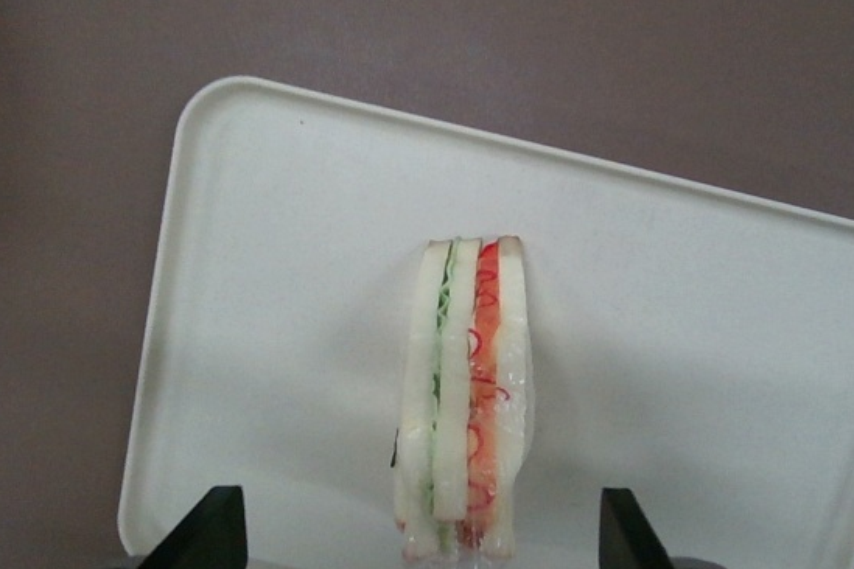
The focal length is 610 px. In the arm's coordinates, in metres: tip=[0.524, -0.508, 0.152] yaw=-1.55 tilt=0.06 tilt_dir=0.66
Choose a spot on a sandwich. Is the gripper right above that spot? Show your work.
Sandwich: at (464, 422)
Spot straight below the gripper: (446, 419)
Error right in the picture ~ 0.007 m
Error up in the picture ~ -0.001 m
Picture right, in the arm's axes = (cos(yaw), sin(yaw)) = (cos(-1.55), sin(-1.55)) = (0.021, -1.000)
Picture up, in the arm's axes = (-sin(yaw), cos(yaw)) = (1.000, 0.021)
Move = error right * picture right + error up * picture up = 0.007 * (0.021, -1.000) + (-0.001) * (1.000, 0.021) = (-0.001, -0.007) m
New position = tip + move = (0.524, -0.508) + (-0.001, -0.007) = (0.523, -0.515) m
Distance to move = sqrt((-0.001)**2 + (-0.007)**2) = 0.007 m
Lined up (within 0.02 m)? 0.007 < 0.02, so yes
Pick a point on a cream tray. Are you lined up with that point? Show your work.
Cream tray: at (717, 327)
Spot straight below the gripper: (446, 419)
Error right in the picture ~ 0.130 m
Error up in the picture ~ 0.023 m
Picture right, in the arm's axes = (cos(yaw), sin(yaw)) = (cos(-1.55), sin(-1.55)) = (0.021, -1.000)
Picture up, in the arm's axes = (-sin(yaw), cos(yaw)) = (1.000, 0.021)
Move = error right * picture right + error up * picture up = 0.130 * (0.021, -1.000) + 0.023 * (1.000, 0.021) = (0.026, -0.130) m
New position = tip + move = (0.524, -0.508) + (0.026, -0.130) = (0.550, -0.638) m
Distance to move = sqrt(0.026**2 + (-0.130)**2) = 0.133 m
Lined up (within 0.02 m)? 0.133 >= 0.02, so no
